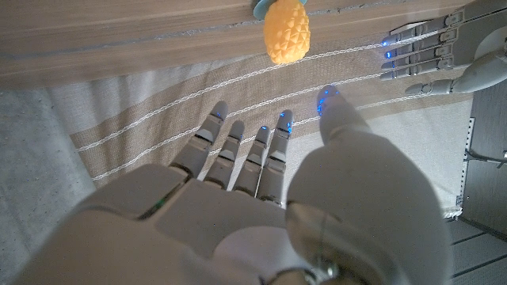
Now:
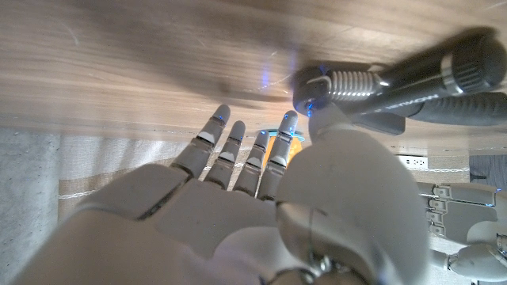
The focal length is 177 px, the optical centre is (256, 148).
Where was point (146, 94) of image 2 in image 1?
out of view
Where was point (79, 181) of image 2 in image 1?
[89, 132]
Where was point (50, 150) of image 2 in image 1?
[45, 109]
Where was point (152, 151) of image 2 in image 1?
[146, 84]
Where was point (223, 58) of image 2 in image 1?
out of view
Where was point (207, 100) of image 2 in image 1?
out of view
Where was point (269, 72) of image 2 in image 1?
out of view
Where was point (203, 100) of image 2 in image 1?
out of view
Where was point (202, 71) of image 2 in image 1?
out of view
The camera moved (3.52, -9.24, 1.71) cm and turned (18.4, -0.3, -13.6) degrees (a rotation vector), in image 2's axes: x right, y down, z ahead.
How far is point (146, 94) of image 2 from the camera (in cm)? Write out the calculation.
Same point in image 1: out of view, so can't triangulate
Estimated depth ≈ 17.7 cm
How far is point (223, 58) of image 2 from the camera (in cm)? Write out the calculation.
Same point in image 1: out of view, so can't triangulate
Estimated depth ≈ 10.9 cm
